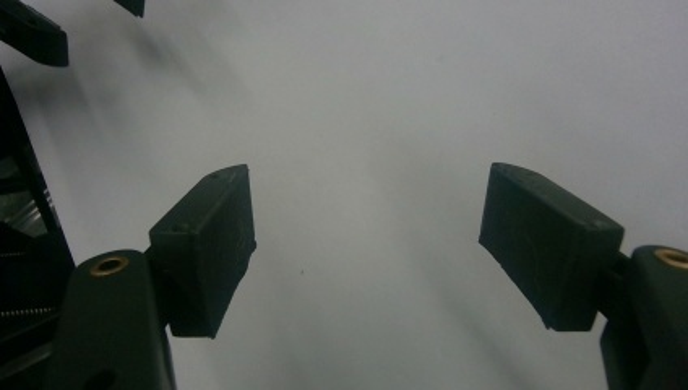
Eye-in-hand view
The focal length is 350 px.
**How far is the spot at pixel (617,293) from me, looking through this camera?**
Looks like 6.8 cm.

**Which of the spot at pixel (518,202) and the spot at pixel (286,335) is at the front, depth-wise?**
The spot at pixel (518,202) sits closer.

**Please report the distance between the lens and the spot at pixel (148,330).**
That's 5.6 cm.

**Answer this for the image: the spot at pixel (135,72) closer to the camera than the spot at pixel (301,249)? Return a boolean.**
False

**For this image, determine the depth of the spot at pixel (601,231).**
I'd estimate 6.8 cm.

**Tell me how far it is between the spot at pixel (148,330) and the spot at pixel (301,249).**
12.6 cm

